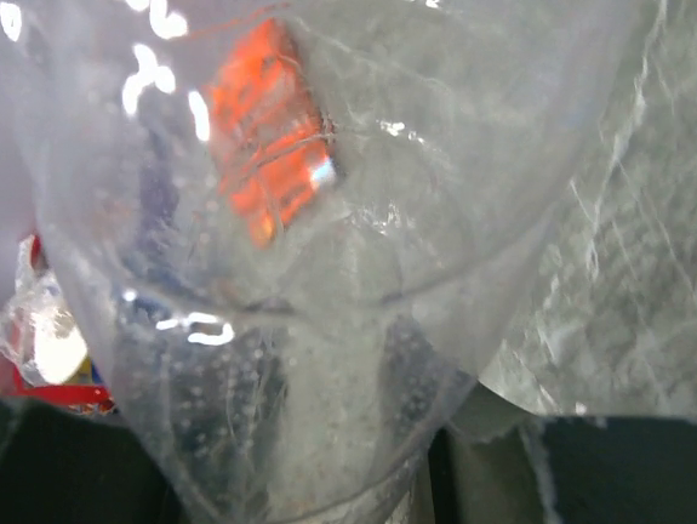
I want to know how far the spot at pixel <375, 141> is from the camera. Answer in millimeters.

about 321 mm

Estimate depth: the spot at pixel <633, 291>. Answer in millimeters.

about 229 mm

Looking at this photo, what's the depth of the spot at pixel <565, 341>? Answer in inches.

about 10 in

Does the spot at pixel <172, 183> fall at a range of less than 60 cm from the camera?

yes

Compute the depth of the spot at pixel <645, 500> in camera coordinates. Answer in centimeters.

about 4 cm

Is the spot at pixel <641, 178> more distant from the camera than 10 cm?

yes

